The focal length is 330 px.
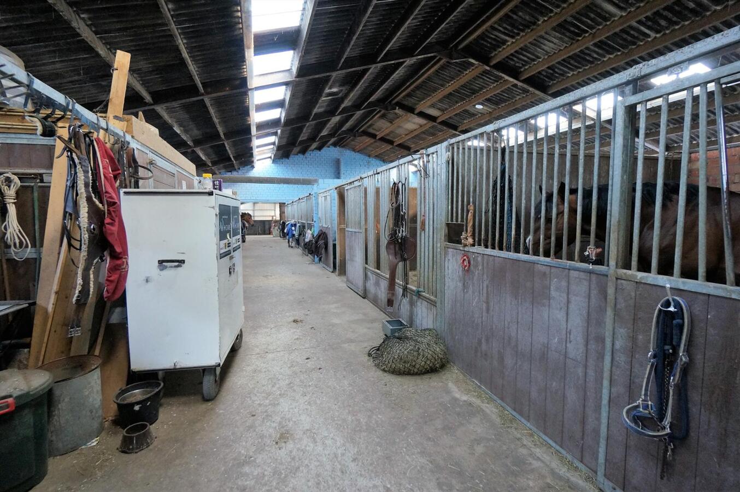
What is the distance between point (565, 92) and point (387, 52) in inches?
145

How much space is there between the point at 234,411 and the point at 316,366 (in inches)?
34.4

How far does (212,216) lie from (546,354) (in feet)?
8.00

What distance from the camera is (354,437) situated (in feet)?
6.96

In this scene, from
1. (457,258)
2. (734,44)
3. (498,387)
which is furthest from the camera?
(457,258)

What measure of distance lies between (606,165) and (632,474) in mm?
3126

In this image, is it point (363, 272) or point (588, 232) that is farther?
point (363, 272)

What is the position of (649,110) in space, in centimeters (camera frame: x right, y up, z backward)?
(395, 191, -468)

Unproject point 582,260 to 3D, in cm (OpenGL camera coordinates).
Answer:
(141, -10, -220)

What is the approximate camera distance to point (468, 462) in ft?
6.23

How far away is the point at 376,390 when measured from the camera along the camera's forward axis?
2.71 metres

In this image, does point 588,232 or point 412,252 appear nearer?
point 588,232

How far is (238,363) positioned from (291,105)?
707 cm

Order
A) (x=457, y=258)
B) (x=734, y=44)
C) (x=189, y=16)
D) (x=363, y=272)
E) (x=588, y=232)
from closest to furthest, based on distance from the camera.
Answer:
1. (x=734, y=44)
2. (x=588, y=232)
3. (x=457, y=258)
4. (x=189, y=16)
5. (x=363, y=272)

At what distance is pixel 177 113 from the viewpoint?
21.8 feet

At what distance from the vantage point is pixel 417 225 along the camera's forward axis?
387 centimetres

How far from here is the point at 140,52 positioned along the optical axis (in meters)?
4.16

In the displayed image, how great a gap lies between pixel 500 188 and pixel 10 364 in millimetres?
3731

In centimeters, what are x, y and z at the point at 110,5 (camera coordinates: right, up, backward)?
(-251, 232, -320)

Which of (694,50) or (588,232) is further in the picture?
(588,232)

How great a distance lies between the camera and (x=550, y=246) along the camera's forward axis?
2123 millimetres

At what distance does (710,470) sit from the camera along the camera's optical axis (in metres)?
1.30

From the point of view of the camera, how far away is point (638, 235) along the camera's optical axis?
152 centimetres
